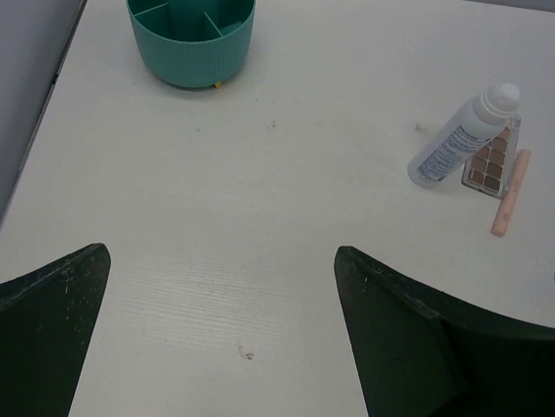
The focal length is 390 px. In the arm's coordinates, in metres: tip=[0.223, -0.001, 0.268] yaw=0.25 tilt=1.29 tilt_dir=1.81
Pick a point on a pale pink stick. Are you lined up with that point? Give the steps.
Pale pink stick: pixel (501, 222)
Where the gripper would land if lowered vertically: (218, 326)
Gap right in the picture ≈ 0.326 m
Gap up in the picture ≈ 0.119 m
Picture right, in the arm's axes = (cos(yaw), sin(yaw)) = (cos(0.25), sin(0.25)) = (0.969, 0.247)
Picture up, in the arm's axes = (-sin(yaw), cos(yaw)) = (-0.247, 0.969)
Move = gap right · picture right + gap up · picture up = 0.326 · (0.969, 0.247) + 0.119 · (-0.247, 0.969) = (0.287, 0.196) m
New position = tip + move = (0.223, -0.001) + (0.287, 0.196) = (0.510, 0.195) m
Length of the move = √(0.287² + 0.196²) = 0.348 m
Lined up (within 0.02 m)? 0.348 ≥ 0.02, so no
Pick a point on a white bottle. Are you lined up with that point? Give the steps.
White bottle: pixel (483, 115)
Where the gripper would land if lowered vertically: (218, 326)
Gap right in the picture ≈ 0.234 m
Gap up in the picture ≈ 0.172 m
Picture right, in the arm's axes = (cos(yaw), sin(yaw)) = (cos(0.25), sin(0.25)) = (0.969, 0.247)
Picture up, in the arm's axes = (-sin(yaw), cos(yaw)) = (-0.247, 0.969)
Move = gap right · picture right + gap up · picture up = 0.234 · (0.969, 0.247) + 0.172 · (-0.247, 0.969) = (0.184, 0.224) m
New position = tip + move = (0.223, -0.001) + (0.184, 0.224) = (0.407, 0.223) m
Length of the move = √(0.184² + 0.224²) = 0.290 m
Lined up (within 0.02 m)? 0.290 ≥ 0.02, so no
